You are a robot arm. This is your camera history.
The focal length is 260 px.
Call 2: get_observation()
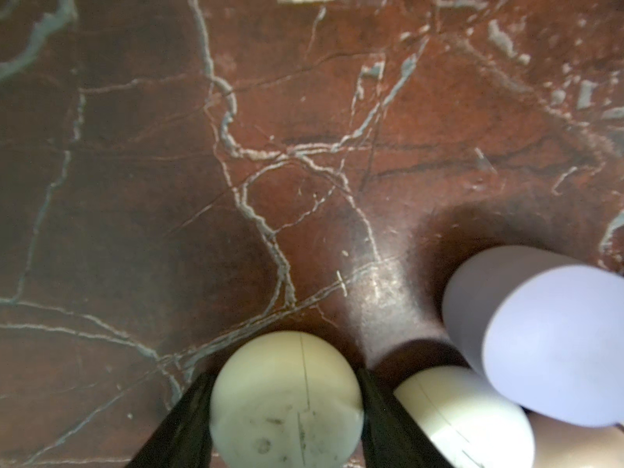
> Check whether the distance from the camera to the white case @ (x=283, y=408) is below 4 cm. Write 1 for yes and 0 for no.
0
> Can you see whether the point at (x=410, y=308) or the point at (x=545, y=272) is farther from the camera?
the point at (x=410, y=308)
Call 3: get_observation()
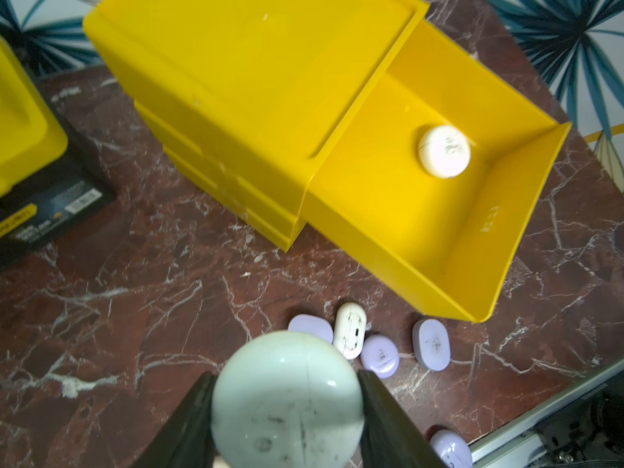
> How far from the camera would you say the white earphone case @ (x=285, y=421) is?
~7.5 cm
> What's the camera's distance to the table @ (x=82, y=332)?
~31.5 cm
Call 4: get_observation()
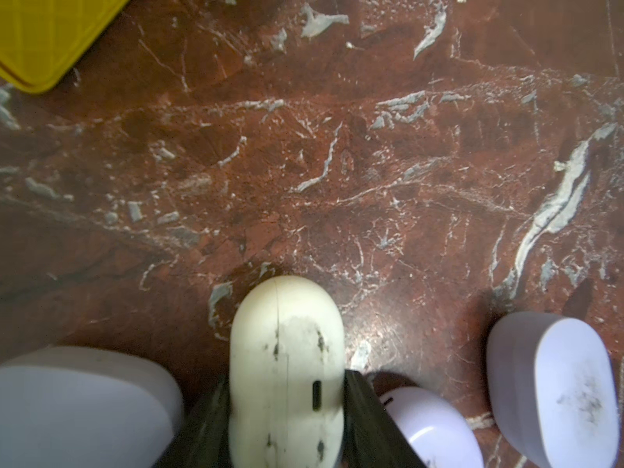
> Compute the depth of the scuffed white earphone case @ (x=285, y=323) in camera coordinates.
~8.1 cm
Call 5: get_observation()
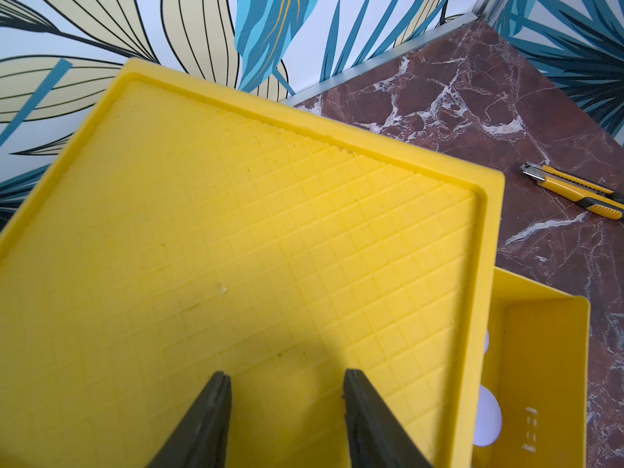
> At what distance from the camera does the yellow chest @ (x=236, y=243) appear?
~11.5 cm
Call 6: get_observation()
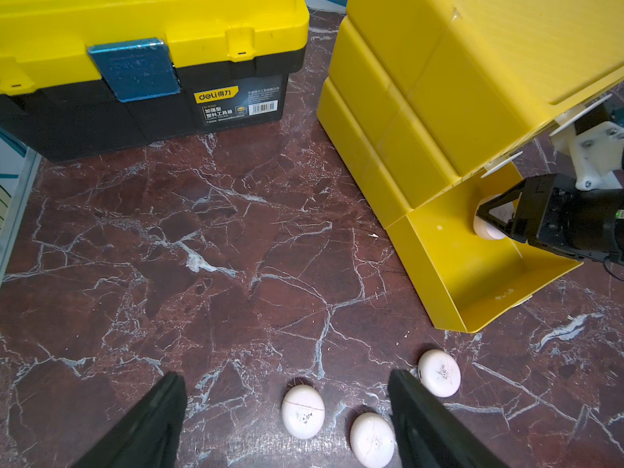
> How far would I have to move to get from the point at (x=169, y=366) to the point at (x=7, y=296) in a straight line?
~20.7 cm
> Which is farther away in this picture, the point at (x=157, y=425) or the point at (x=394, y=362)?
the point at (x=394, y=362)
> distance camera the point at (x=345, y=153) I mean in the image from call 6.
~39.0 cm
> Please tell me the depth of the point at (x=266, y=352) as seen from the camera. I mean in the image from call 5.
~10.2 cm
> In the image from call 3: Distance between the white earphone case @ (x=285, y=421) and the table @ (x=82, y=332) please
~38.6 cm
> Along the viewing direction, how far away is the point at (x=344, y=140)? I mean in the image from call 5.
~12.9 cm
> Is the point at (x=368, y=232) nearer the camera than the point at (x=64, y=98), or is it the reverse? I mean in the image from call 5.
the point at (x=368, y=232)
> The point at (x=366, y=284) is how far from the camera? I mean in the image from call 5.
~11.2 cm
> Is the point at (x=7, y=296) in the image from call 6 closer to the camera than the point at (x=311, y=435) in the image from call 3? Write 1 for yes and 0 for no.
0
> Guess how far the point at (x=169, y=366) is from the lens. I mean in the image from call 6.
~29.2 cm
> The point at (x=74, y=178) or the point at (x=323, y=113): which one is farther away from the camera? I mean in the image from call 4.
the point at (x=323, y=113)
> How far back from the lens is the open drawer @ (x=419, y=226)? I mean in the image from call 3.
~26.3 cm
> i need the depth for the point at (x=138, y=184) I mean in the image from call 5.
~12.1 cm
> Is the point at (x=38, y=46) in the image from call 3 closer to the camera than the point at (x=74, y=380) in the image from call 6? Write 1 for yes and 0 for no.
0
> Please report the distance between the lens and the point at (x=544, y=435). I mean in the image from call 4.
~10.7 cm
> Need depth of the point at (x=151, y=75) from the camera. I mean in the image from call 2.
~6.9 cm
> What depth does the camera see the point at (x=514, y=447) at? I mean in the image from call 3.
~37.2 cm
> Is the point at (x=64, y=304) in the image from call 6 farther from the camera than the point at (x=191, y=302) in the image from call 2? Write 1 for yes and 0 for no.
1
